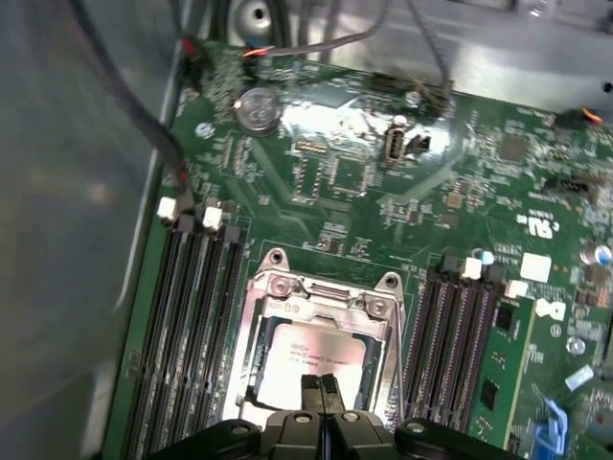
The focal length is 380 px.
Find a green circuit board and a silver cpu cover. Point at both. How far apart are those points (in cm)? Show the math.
Green circuit board: at (309, 189), depth: about 17.9 cm
Silver cpu cover: at (327, 318), depth: about 17.1 cm
Gap across the image: about 6.0 cm
Depth gap = 17.9 - 17.1 = 0.8 cm
Distance = sqrt(gap across the image^2 + depth gap^2) = sqrt(6.0^2 + 0.8^2) = 6.1 cm
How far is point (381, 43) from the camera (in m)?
0.19
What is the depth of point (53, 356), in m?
0.13
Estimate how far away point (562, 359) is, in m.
0.18
